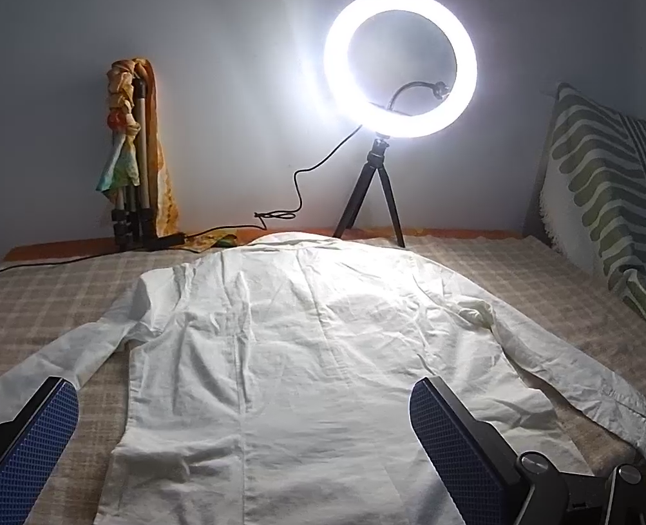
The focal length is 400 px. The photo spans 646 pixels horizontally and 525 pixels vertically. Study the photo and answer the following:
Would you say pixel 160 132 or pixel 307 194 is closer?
pixel 160 132

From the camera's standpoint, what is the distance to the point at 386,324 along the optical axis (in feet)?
1.75

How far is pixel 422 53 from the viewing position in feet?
2.10

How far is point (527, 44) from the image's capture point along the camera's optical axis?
0.78 meters

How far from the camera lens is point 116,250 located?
2.147 feet

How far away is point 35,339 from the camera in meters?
0.41

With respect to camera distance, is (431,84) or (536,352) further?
(431,84)

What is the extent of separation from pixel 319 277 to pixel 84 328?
36.0 centimetres

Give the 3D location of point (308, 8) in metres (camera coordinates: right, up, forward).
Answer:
(-0.005, 0.479, 0.632)

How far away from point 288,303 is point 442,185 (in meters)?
0.52

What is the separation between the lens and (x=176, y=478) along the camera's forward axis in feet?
0.94

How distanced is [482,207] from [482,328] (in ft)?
1.60

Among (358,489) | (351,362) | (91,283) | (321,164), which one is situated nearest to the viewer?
(358,489)

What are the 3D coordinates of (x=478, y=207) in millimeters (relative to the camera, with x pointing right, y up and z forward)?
(400, 137, 936)

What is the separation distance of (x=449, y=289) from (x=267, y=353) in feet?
1.09

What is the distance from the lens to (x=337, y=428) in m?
0.36

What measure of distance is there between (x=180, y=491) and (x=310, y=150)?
0.65 meters

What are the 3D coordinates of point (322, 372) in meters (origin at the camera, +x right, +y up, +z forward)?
(0.002, -0.124, 0.434)

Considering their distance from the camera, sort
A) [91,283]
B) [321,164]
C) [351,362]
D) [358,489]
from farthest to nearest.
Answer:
[321,164] > [91,283] > [351,362] > [358,489]

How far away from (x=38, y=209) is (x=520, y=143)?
113.8 centimetres

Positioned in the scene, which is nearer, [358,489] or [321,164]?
[358,489]

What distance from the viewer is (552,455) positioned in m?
0.34

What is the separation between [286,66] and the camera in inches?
26.48
